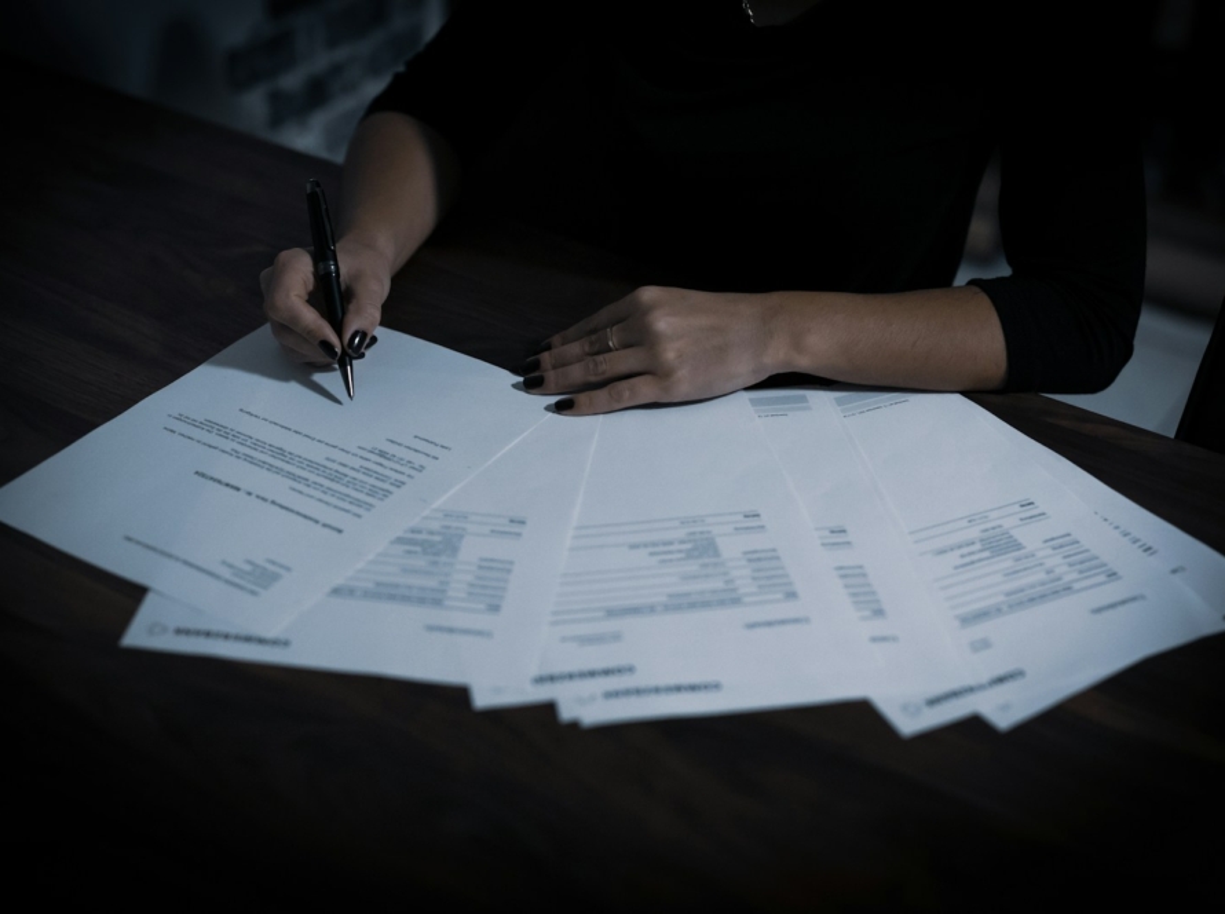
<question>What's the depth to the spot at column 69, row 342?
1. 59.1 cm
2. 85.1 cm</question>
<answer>1.</answer>
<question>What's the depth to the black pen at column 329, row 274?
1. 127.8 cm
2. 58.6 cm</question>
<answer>2.</answer>
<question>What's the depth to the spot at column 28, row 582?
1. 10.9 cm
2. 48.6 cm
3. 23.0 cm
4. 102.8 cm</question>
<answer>2.</answer>
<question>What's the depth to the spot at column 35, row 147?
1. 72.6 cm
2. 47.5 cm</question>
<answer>1.</answer>
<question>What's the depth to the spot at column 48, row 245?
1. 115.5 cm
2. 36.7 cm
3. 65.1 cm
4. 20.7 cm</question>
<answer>3.</answer>
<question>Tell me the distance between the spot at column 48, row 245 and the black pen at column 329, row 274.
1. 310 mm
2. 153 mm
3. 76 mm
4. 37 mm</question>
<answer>2.</answer>
